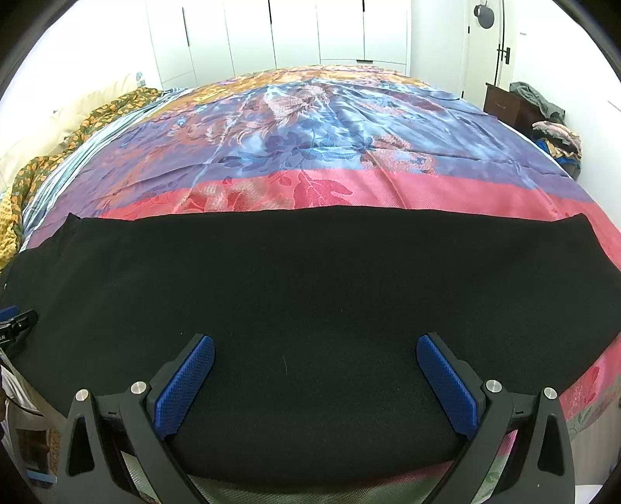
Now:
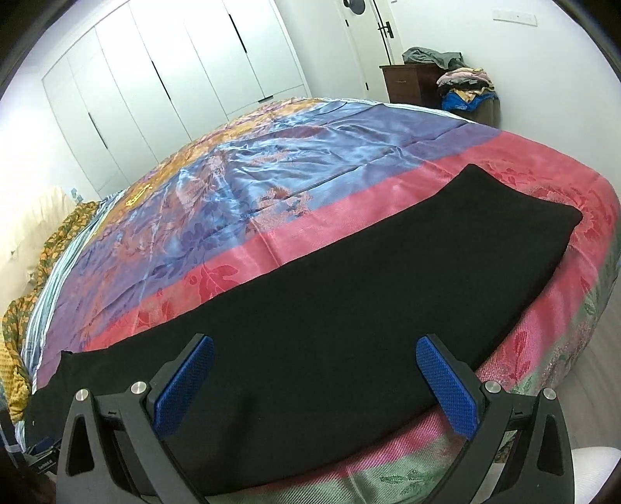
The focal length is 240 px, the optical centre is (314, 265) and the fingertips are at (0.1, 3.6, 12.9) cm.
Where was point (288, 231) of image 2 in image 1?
[414, 180]
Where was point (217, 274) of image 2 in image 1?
[323, 186]
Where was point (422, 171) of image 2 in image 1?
[537, 195]
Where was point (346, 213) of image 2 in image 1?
[474, 193]
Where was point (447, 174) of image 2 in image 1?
[555, 210]
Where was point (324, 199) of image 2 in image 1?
[451, 170]
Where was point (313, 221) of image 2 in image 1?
[442, 184]
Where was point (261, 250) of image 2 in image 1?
[382, 184]
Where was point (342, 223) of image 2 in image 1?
[471, 200]
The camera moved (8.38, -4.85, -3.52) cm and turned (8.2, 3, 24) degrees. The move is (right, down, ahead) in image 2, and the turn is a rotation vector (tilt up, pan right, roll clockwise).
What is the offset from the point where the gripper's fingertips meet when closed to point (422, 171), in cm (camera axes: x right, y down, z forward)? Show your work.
In image 1: (537, 195)
Lens distortion: too large to triangulate
Estimated depth ≈ 26.7 cm
Right of the camera ≈ 13.8 cm
Down from the camera ≈ -12.1 cm
Offset = (right, down, depth) − fingertips = (13.8, -12.1, 26.7) − (0.1, 3.6, 12.9) = (13.7, -15.7, 13.8) cm
Between the fingers? no
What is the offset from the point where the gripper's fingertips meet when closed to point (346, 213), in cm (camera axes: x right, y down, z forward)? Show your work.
In image 1: (474, 193)
Lens distortion: too large to triangulate
Estimated depth ≈ 26.0 cm
Right of the camera ≈ 3.5 cm
Down from the camera ≈ -5.8 cm
Offset = (right, down, depth) − fingertips = (3.5, -5.8, 26.0) − (0.1, 3.6, 12.9) = (3.4, -9.4, 13.1) cm
Between the fingers? no
